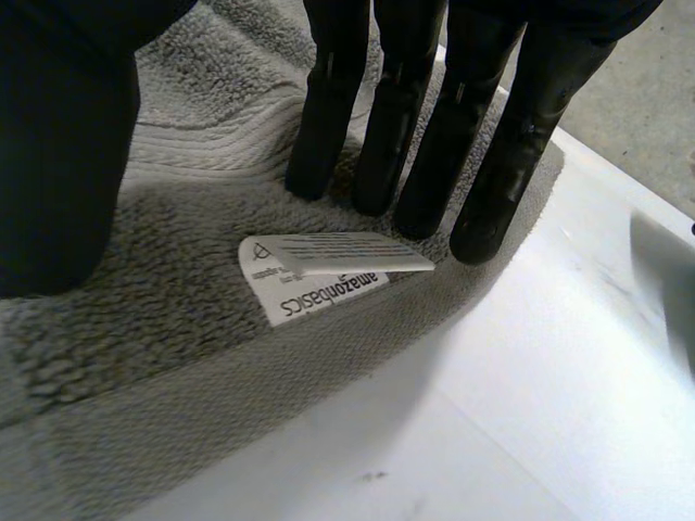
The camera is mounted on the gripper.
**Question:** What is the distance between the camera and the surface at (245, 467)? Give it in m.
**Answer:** approx. 0.080 m

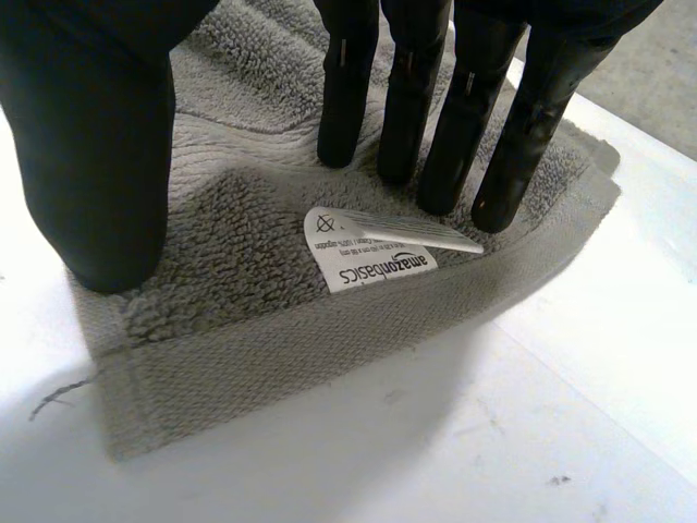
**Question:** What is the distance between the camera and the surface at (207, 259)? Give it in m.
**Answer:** approx. 0.109 m

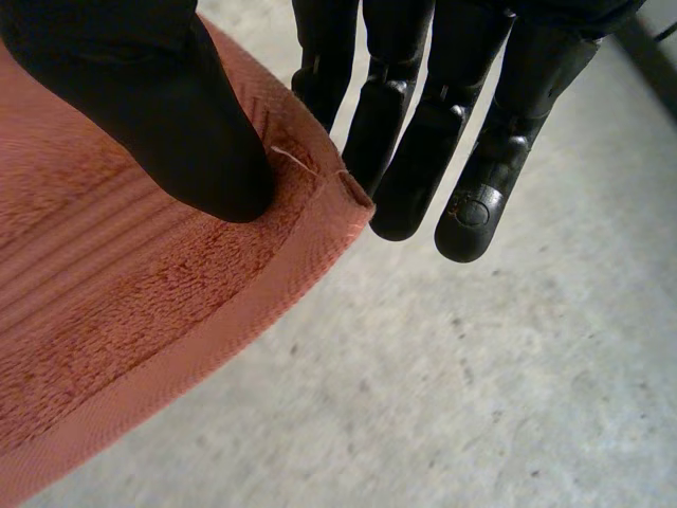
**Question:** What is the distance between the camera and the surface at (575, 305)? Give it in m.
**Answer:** approx. 0.588 m

